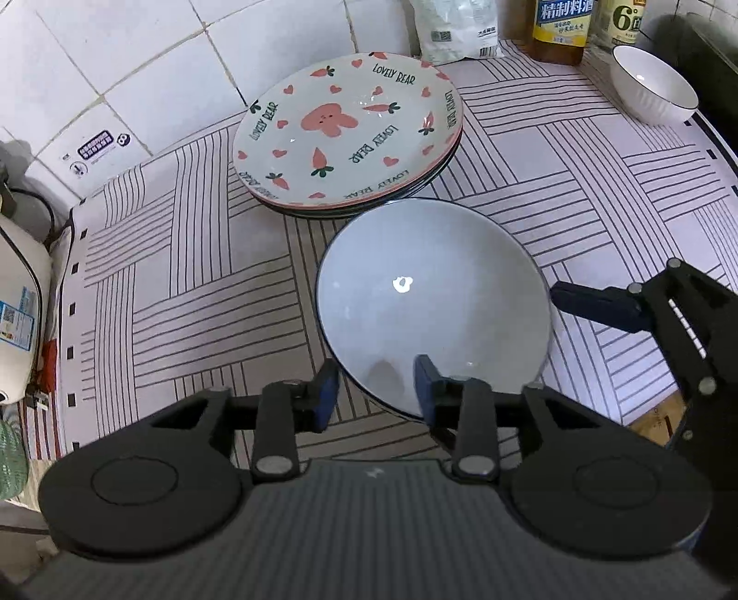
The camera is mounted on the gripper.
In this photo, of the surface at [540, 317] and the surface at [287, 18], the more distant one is the surface at [287, 18].
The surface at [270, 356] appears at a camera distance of 244 mm.
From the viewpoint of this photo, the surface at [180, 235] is 305 mm away.
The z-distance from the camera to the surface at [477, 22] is 280 mm.
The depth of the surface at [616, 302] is 121 mm.
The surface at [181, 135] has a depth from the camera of 369 mm.
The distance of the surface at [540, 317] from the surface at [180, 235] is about 321 mm.
